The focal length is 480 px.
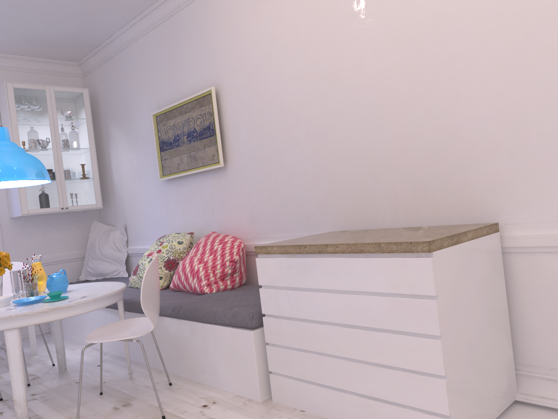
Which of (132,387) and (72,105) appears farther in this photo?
(72,105)

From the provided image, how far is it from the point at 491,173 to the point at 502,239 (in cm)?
33

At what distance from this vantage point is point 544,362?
225 cm

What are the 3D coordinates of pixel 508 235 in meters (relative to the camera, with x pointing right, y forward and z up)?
(1.09, 2.30, -0.13)

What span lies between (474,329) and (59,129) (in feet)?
14.7

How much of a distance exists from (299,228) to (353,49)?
3.97 feet

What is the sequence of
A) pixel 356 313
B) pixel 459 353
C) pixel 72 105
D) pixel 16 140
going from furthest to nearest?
pixel 72 105 → pixel 16 140 → pixel 356 313 → pixel 459 353

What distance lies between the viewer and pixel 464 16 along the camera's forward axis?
7.79 feet

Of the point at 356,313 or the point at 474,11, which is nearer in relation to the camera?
the point at 356,313

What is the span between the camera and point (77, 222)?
546 centimetres

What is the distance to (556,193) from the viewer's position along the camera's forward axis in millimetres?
2151

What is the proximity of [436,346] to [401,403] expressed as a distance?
33 centimetres

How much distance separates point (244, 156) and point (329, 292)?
1.69 m

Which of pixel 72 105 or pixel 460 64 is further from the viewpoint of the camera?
pixel 72 105

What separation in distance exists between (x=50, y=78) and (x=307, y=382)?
15.1 ft

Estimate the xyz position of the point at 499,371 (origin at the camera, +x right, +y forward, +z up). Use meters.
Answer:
(1.00, 2.20, -0.73)

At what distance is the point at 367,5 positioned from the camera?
2770mm

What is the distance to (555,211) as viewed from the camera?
2161 millimetres

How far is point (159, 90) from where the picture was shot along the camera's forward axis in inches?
175

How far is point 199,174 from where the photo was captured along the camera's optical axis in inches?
162

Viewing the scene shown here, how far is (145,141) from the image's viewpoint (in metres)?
4.72

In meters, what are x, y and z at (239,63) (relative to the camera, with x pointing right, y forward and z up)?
(-0.30, 3.61, 1.09)

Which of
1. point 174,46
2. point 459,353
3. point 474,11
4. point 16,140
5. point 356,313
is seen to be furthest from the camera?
point 16,140
